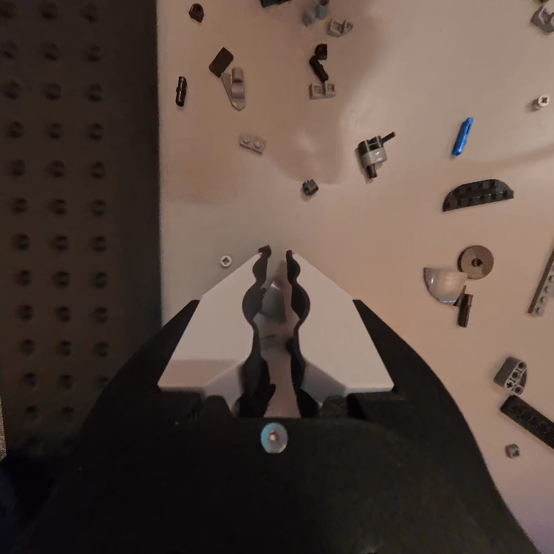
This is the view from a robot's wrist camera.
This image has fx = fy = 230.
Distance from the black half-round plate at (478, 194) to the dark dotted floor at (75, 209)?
26.1 cm

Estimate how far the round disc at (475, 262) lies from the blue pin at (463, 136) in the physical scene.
Around 8.5 cm, point to point.

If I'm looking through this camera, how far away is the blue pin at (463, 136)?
15.6 cm.

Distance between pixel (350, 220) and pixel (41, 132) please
It's about 19.5 cm.

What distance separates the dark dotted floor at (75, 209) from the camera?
Roughly 13.8 cm.

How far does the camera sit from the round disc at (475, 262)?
Roughly 16.3 cm from the viewpoint.

